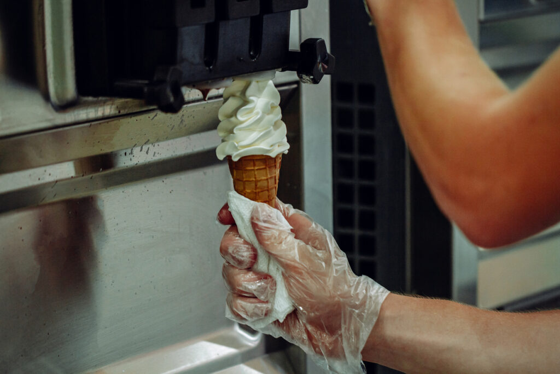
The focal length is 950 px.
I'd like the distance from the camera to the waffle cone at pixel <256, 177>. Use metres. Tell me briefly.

0.902 meters from the camera.

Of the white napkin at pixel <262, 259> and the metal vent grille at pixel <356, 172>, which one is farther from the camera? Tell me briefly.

Looks like the metal vent grille.

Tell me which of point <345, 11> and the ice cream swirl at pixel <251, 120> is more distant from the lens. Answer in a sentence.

It would be point <345, 11>.

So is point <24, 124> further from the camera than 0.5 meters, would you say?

Yes.

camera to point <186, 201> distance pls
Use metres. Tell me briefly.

Depth: 1.022 meters.

